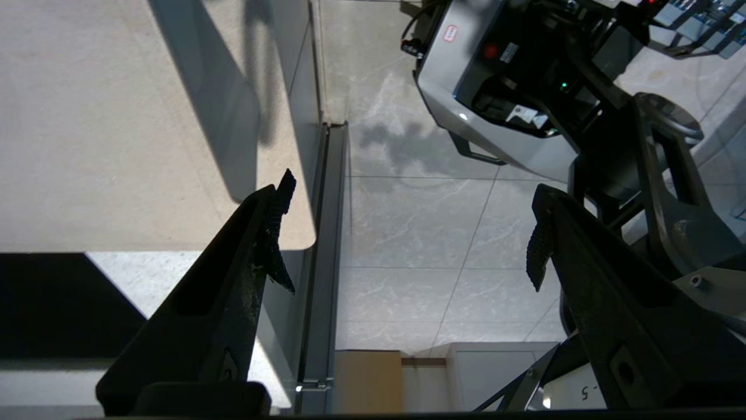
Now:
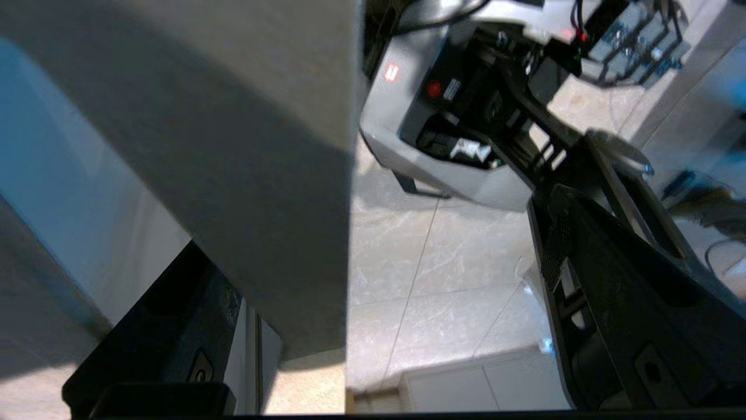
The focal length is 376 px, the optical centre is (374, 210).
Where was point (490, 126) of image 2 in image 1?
[548, 94]
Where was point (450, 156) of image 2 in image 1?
[505, 121]
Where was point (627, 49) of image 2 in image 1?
[700, 14]
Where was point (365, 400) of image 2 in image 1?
[412, 365]
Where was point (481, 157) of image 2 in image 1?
[537, 125]
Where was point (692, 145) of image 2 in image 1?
out of view
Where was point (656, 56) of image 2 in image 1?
[736, 22]
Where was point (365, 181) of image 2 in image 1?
[426, 144]
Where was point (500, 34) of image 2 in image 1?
[569, 0]
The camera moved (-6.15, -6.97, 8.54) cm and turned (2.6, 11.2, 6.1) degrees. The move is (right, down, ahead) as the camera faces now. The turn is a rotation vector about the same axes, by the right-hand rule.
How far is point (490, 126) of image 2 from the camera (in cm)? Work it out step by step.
In image 1: (548, 94)
Lens distortion: small
Without the rotation = (548, 94) rotated by (-2.6, -11.2, -6.1) degrees = (453, 106)
Disparity in x = 453 - 490 = -37 px
Pixels from centre = 453 - 374 = 79 px
Depth = (focal length * move right - pixels from centre * move ahead) / disparity = (376 * (-6.15) - 79 * 8.54) / (-37) = (-2312.4 - 674.66) / (-37) = -2987.06 / (-37) = 80.7 cm
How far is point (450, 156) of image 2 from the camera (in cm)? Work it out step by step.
In image 1: (505, 121)
Lens distortion: small
Without the rotation = (505, 121) rotated by (-2.6, -11.2, -6.1) degrees = (418, 133)
Disparity in x = 418 - 450 = -32 px
Pixels from centre = 418 - 374 = 44 px
Depth = (focal length * move right - pixels from centre * move ahead) / disparity = (376 * (-6.15) - 44 * 8.54) / (-32) = (-2312.4 - 375.76) / (-32) = -2688.16 / (-32) = 84.0 cm
